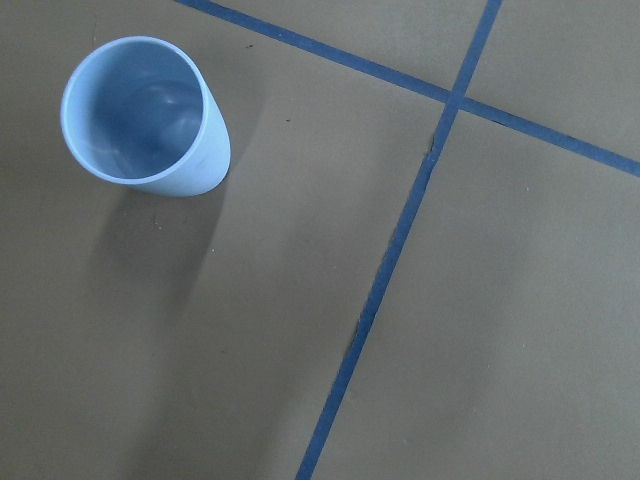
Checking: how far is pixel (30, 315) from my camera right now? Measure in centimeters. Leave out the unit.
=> 33.8
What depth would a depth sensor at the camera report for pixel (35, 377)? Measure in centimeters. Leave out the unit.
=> 33.4
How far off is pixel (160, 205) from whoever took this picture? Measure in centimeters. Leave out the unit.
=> 34.3
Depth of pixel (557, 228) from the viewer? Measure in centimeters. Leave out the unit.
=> 33.2
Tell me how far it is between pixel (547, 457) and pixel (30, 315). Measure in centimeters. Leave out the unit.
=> 38.2
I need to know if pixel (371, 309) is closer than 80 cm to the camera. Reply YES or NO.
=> YES
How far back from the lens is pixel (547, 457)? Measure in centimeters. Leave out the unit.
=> 31.9
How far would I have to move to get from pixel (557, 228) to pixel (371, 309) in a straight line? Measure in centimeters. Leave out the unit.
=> 14.6
